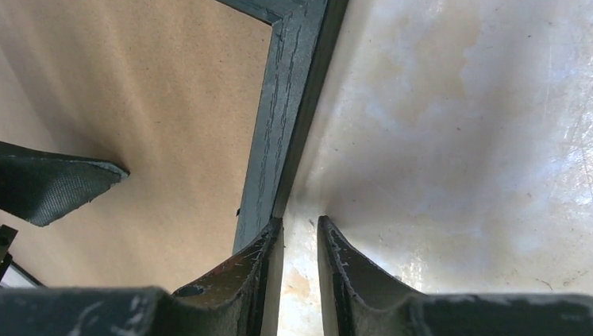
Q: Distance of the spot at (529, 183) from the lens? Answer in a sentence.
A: The spot at (529, 183) sits 0.099 m from the camera.
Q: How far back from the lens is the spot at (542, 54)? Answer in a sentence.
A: The range from the camera to the spot at (542, 54) is 0.084 m.
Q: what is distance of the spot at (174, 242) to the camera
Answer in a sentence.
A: The range from the camera to the spot at (174, 242) is 0.207 m.
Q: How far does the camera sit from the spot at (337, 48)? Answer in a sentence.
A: The distance from the camera to the spot at (337, 48) is 0.110 m.
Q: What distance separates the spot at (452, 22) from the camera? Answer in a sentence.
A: Judging by eye, the spot at (452, 22) is 0.091 m from the camera.
